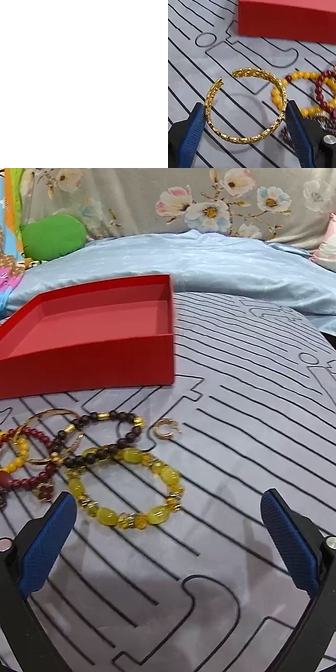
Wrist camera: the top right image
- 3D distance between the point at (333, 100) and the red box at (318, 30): 3.3 inches
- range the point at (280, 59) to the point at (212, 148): 4.6 inches
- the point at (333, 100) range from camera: 6.7 inches
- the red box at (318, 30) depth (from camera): 7.8 inches
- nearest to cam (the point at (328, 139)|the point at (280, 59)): The point at (328, 139)
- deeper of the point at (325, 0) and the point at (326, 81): The point at (325, 0)
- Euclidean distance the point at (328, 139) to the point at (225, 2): 9.5 inches
